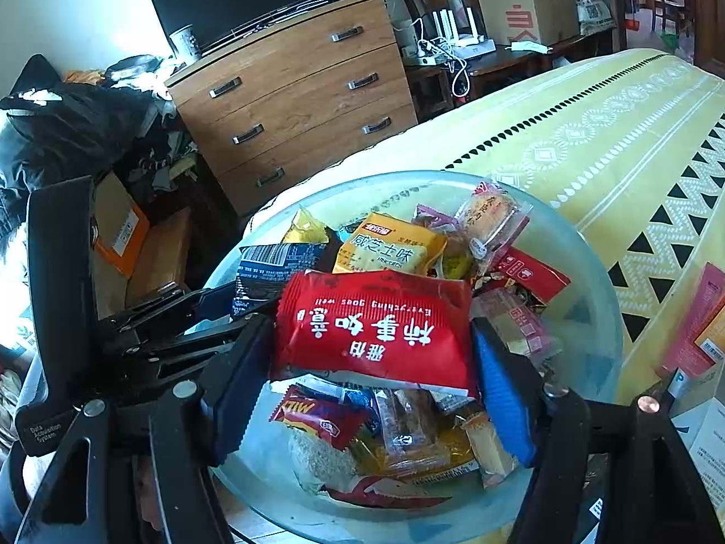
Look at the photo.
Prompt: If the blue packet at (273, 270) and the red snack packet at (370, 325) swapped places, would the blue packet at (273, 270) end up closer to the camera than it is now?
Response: yes

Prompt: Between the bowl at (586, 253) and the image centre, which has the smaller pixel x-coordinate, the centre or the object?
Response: the centre

